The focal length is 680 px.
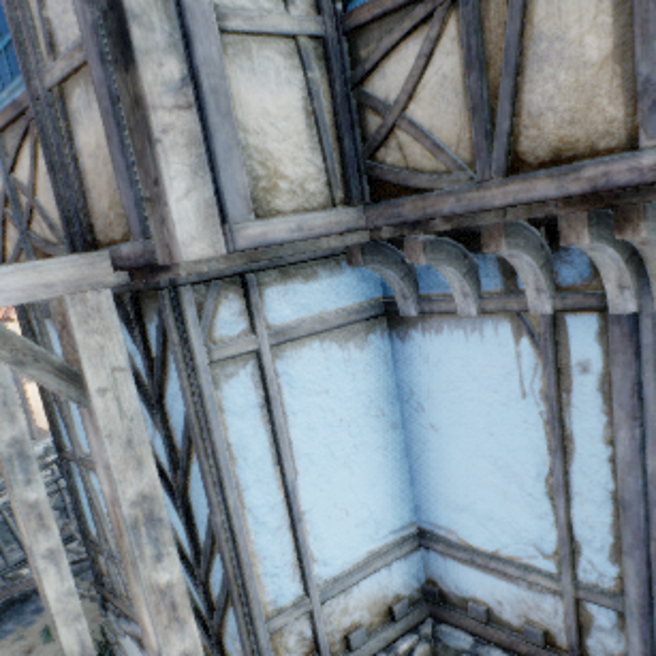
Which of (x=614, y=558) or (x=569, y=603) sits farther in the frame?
(x=569, y=603)

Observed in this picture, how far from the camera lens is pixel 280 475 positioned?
431 centimetres

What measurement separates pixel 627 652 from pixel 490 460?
1.42 m

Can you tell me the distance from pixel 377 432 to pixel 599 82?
9.05 ft

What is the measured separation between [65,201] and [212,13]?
149 centimetres

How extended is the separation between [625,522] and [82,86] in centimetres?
367

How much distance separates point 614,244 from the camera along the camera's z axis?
10.6ft

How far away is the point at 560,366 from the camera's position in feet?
12.6

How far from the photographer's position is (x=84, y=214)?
13.1ft

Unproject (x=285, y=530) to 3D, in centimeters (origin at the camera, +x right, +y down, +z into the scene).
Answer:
(-27, 134, 433)

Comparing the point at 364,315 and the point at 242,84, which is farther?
the point at 364,315

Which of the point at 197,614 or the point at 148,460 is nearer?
the point at 148,460

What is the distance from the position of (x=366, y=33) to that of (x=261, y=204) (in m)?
1.03

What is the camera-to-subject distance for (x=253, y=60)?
11.6 ft

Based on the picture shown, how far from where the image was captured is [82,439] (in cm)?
581

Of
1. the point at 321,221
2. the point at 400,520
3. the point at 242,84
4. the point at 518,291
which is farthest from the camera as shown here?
the point at 400,520

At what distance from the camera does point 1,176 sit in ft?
16.5

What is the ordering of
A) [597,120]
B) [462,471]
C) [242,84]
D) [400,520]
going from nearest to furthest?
[597,120], [242,84], [462,471], [400,520]

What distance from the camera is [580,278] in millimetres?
3649

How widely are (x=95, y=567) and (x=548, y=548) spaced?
4.39 m

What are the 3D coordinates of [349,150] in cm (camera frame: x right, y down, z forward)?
(13, -93, 386)

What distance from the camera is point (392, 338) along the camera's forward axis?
16.0ft

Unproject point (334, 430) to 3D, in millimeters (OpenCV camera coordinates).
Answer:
(52, 717, 4584)
